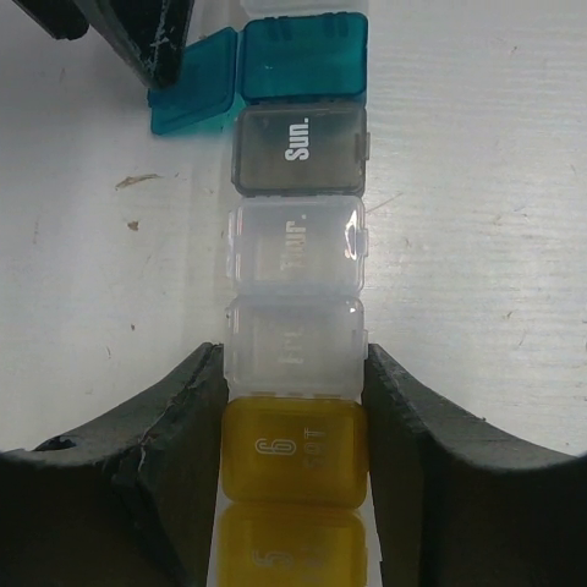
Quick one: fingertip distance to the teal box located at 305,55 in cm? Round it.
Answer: 9 cm
